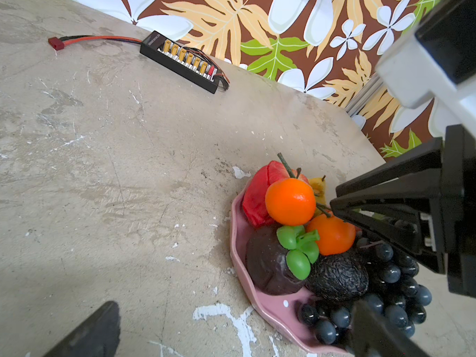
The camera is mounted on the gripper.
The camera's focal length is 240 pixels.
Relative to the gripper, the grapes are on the right.
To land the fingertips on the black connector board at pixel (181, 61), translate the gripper 9.4 centimetres left, 8.0 centimetres up and 39.1 centimetres forward.
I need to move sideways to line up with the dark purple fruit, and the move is 2.8 centimetres right.
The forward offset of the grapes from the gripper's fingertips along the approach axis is 8.7 centimetres.
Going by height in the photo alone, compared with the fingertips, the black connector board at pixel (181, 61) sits higher.
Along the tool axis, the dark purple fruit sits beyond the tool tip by 8.8 centimetres.
